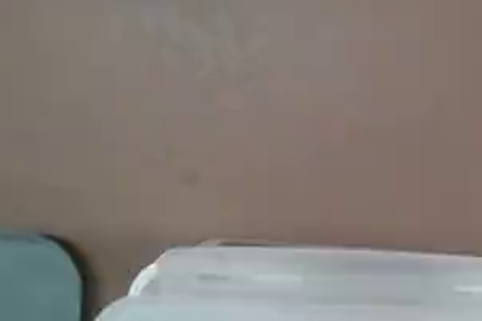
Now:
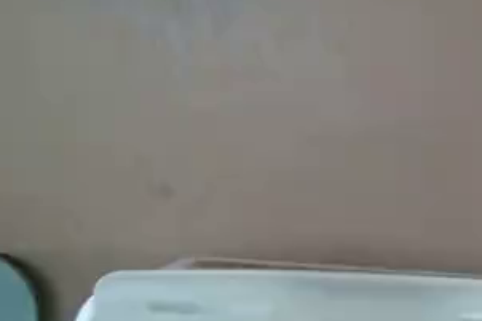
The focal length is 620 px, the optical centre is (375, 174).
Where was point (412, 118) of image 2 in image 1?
[411, 116]
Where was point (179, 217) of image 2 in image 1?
[205, 204]
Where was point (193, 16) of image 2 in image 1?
[217, 25]
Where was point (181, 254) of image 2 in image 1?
[207, 234]
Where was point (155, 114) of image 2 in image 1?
[183, 112]
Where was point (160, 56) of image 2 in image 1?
[187, 60]
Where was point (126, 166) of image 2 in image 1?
[158, 158]
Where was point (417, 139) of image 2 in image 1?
[415, 134]
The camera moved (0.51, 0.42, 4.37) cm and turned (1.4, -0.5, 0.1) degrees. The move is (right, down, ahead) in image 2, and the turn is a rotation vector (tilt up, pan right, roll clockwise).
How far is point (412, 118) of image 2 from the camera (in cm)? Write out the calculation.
Same point in image 1: (411, 116)
Lens distortion: small
Without the rotation = (411, 116) rotated by (-1.4, 0.5, -0.1) degrees = (416, 131)
Disparity in y = 131 - 118 = 13 px
Pixels from centre = 131 - 174 = -43 px
Depth = (focal length * move down - pixels from centre * move ahead) / disparity = (620 * 0.42 - (-43) * 4.37) / 13 = (260.4 - (-187.91)) / 13 = 448.31 / 13 = 34.5 cm
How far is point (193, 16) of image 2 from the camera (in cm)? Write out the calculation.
Same point in image 1: (217, 25)
Lens distortion: small
Without the rotation = (217, 25) rotated by (-1.4, 0.5, -0.1) degrees = (223, 42)
Disparity in x = 223 - 193 = 30 px
Pixels from centre = 223 - 375 = -152 px
Depth = (focal length * move right - pixels from centre * move ahead) / disparity = (620 * 0.51 - (-152) * 4.37) / 30 = (316.2 - (-664.24)) / 30 = 980.44 / 30 = 32.7 cm
